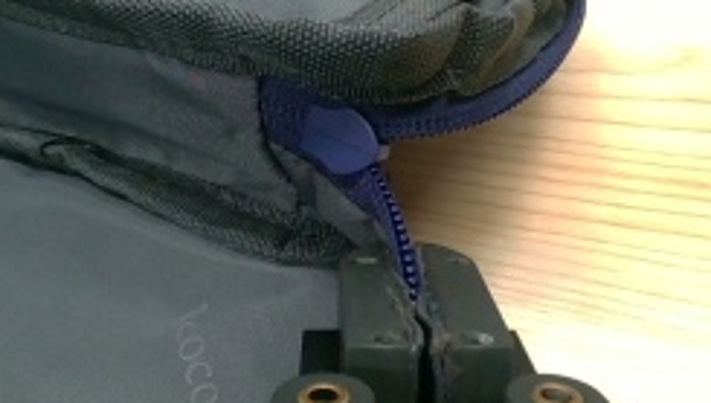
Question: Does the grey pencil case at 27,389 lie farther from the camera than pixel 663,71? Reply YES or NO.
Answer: NO

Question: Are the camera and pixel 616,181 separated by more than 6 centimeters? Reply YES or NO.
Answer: YES

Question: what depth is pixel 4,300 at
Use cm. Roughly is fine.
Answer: ~12 centimeters

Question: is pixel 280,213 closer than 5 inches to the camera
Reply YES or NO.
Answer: YES

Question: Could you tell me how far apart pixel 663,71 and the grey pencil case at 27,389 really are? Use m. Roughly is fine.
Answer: ~0.15 meters

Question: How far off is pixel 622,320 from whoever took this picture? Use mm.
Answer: ~120 millimeters

